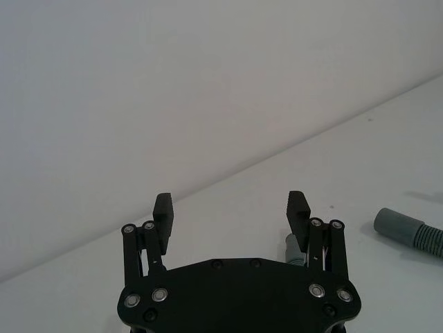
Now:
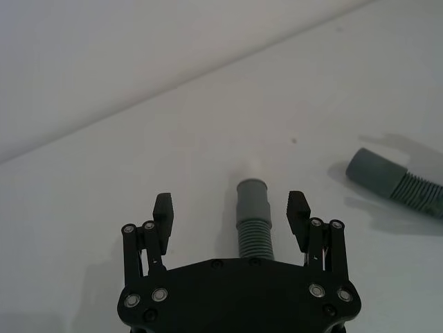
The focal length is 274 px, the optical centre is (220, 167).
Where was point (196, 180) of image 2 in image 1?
[254, 237]
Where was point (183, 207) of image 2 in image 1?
[244, 256]
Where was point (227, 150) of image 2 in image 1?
[277, 215]
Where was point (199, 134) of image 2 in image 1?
[255, 205]
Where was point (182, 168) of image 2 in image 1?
[243, 229]
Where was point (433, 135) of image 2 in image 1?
out of view
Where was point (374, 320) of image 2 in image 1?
out of view
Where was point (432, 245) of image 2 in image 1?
out of view
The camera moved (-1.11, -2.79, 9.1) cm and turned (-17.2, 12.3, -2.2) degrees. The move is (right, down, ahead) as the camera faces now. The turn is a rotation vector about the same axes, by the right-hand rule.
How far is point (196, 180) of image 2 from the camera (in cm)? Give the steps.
Same point in image 1: (254, 237)
Lens distortion: small
Without the rotation = (254, 237) rotated by (17.2, -12.3, 2.2) degrees = (193, 153)
Disparity in y = 153 - 180 = -27 px
Pixels from centre = 153 - 167 = -14 px
Depth = (focal length * move down - pixels from centre * move ahead) / disparity = (274 * (-2.79) - (-14) * 9.1) / (-27) = (-764.46 - (-127.4)) / (-27) = -637.06 / (-27) = 23.6 cm
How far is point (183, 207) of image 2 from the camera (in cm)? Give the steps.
Same point in image 1: (244, 256)
Lens distortion: small
Without the rotation = (244, 256) rotated by (17.2, -12.3, 2.2) degrees = (183, 170)
Disparity in y = 170 - 207 = -37 px
Pixels from centre = 170 - 167 = 3 px
Depth = (focal length * move down - pixels from centre * move ahead) / disparity = (274 * (-2.79) - 3 * 9.1) / (-37) = (-764.46 - 27.3) / (-37) = -791.76 / (-37) = 21.4 cm
